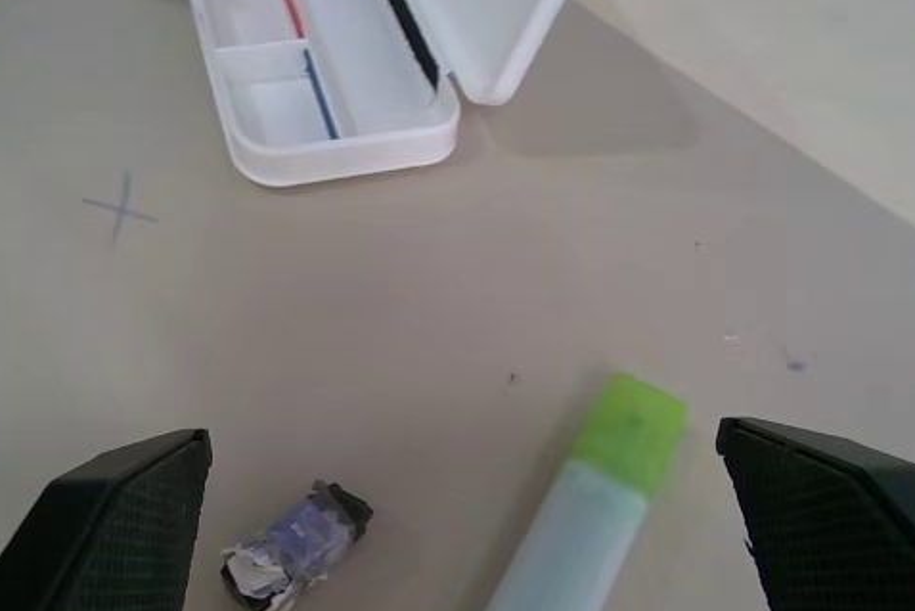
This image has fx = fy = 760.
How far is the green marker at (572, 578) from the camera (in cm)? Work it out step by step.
True span ≈ 2.6 cm
Opposite edges: (519, 552), (608, 596)
Span in the image = √((608 − 519)² + (596 − 552)²) = 99 px
Depth = focal length × true span ÷ span in the image = 760 × 2.6 ÷ 99 = 20.0 cm
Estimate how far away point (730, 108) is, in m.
0.342
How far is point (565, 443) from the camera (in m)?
0.237
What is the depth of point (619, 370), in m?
0.254
